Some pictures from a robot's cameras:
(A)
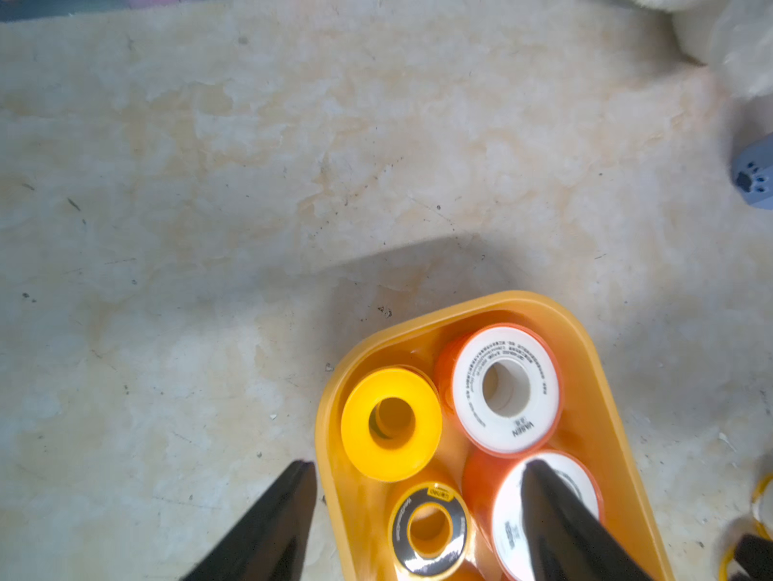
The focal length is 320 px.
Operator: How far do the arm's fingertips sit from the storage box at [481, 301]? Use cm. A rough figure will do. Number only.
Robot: 10
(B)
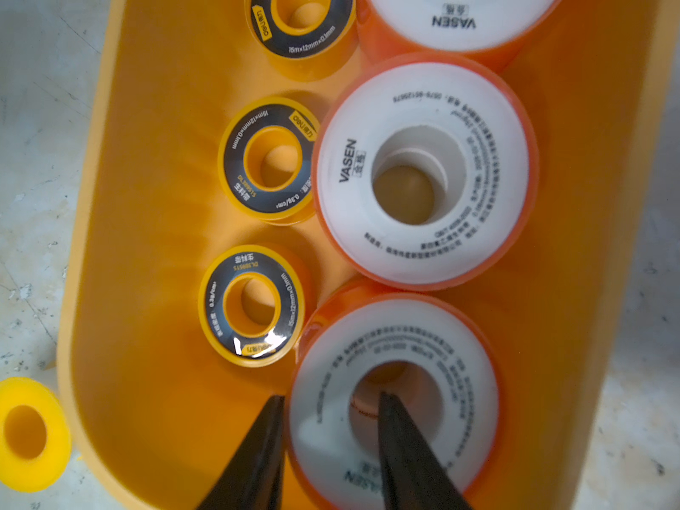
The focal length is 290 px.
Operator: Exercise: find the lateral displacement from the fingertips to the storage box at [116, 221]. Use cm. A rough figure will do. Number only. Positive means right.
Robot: -7
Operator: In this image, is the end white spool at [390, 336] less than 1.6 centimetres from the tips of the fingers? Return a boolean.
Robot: false
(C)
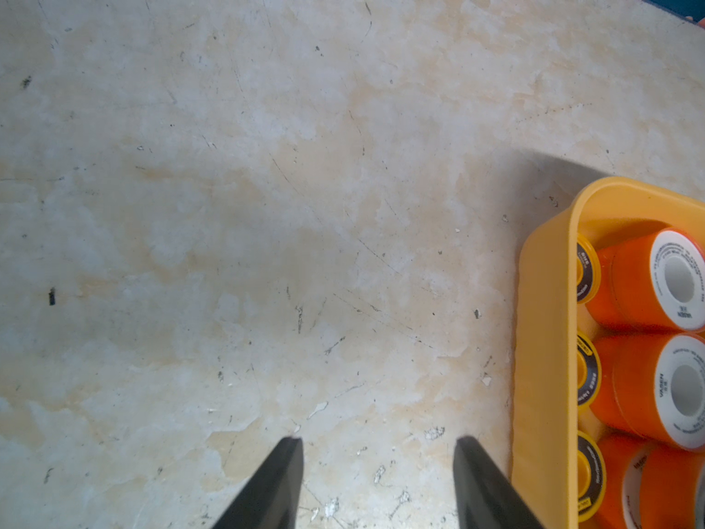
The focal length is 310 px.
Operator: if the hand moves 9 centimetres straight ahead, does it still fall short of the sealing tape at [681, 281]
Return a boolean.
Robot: true
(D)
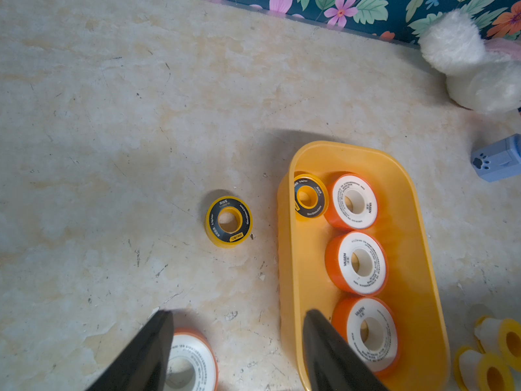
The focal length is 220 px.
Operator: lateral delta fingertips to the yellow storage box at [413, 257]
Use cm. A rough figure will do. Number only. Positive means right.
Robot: 19
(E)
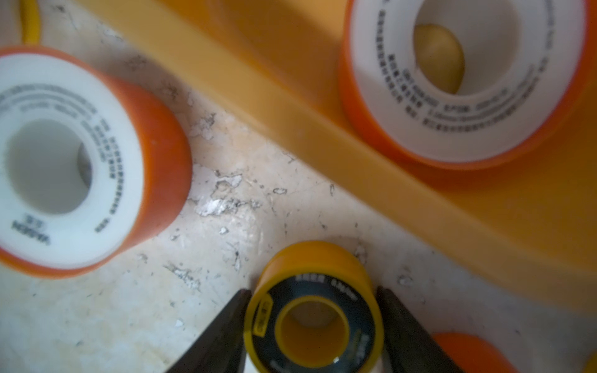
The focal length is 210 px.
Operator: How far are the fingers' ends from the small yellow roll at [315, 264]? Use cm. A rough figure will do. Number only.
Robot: 3
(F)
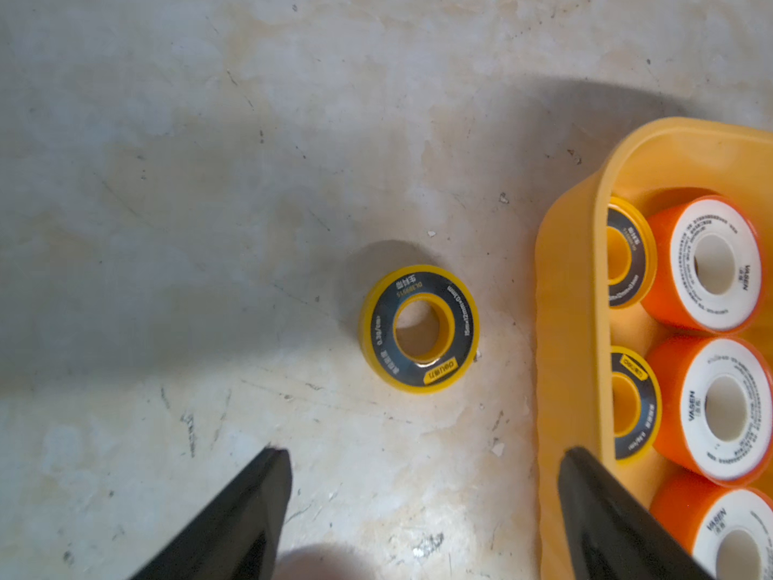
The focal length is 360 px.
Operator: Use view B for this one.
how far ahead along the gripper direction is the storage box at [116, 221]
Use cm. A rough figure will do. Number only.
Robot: 3
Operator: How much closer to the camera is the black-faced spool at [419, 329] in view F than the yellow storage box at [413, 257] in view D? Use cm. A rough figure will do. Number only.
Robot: 7
